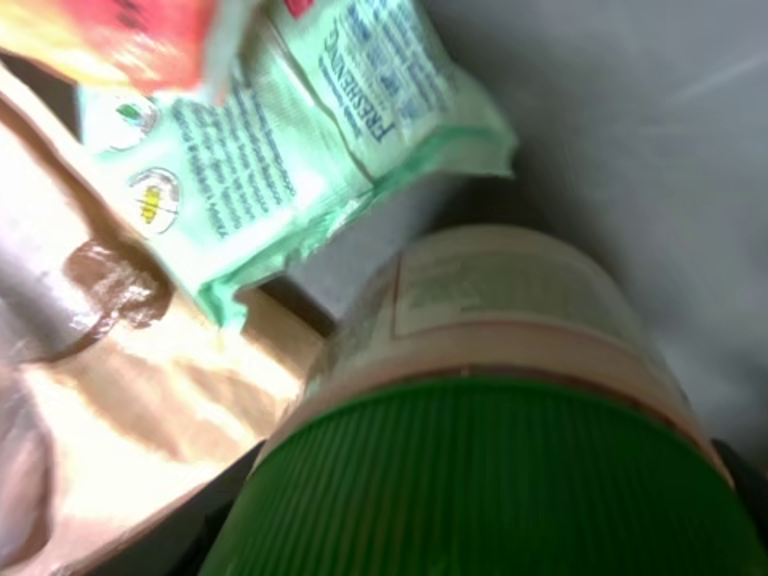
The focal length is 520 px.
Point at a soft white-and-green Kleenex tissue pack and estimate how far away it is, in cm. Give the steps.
Location: (352, 114)
Edge pixels: (133, 224), (442, 48)
Size in the image = √((442 − 133)² + (224 − 48)²) = 356 px
Physical size ≈ 6.8 cm
Depth = focal length × physical size ÷ size in the image = 520 × 6.8 ÷ 356 = 9.9 cm
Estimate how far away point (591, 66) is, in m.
0.113
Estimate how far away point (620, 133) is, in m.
0.118
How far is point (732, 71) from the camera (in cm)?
11.2
